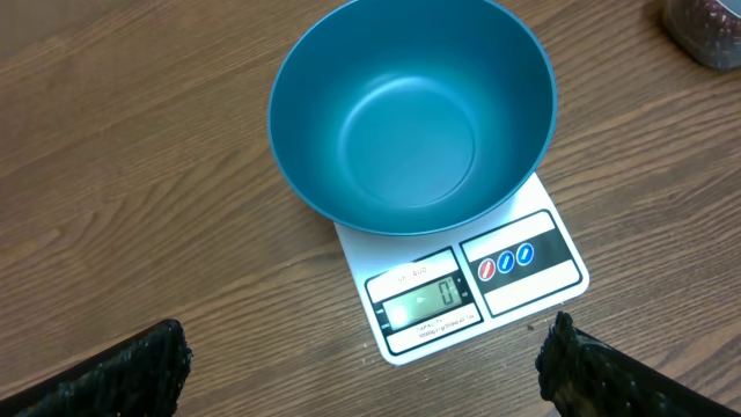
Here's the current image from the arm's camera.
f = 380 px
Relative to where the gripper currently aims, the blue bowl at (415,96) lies 3.4 cm to the right and 2.2 cm up.
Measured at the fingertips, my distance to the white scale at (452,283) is 17.9 cm.
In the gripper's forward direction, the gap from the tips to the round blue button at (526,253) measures 15.2 cm.
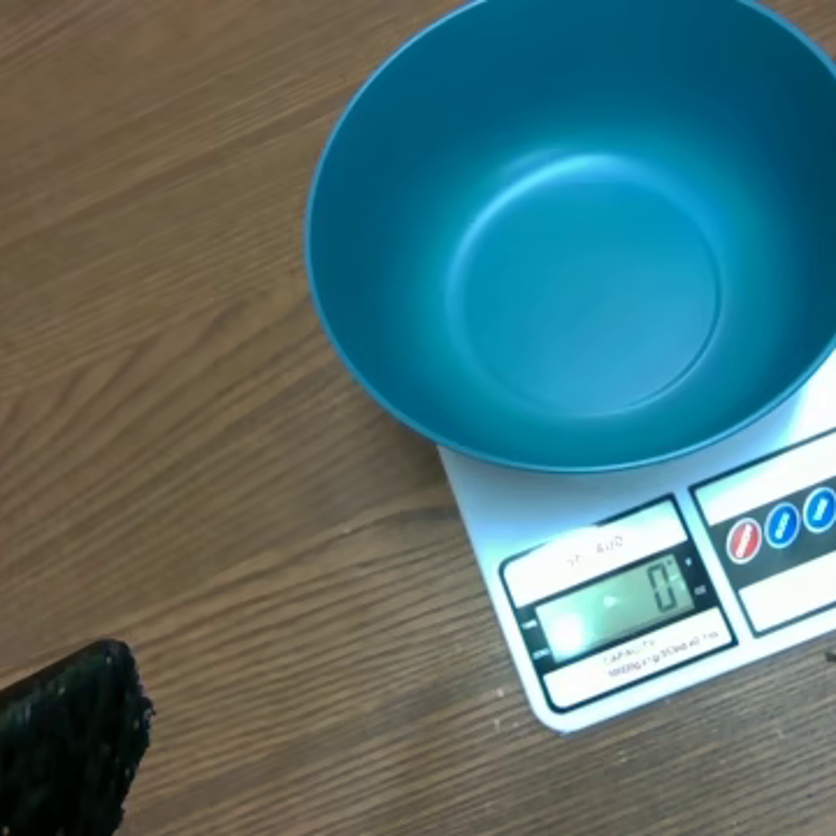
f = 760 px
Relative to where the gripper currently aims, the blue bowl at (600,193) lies 3.4 cm to the right and 2.2 cm up.
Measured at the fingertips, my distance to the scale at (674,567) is 17.9 cm.
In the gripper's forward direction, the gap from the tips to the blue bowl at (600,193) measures 22.9 cm.
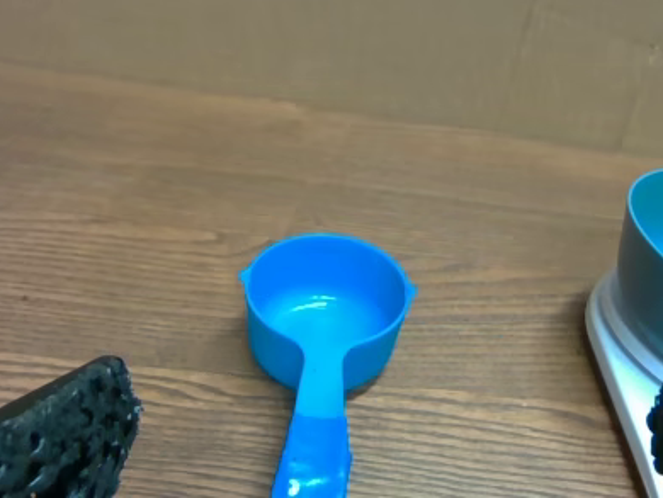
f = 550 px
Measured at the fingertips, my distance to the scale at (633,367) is 25.9 cm.
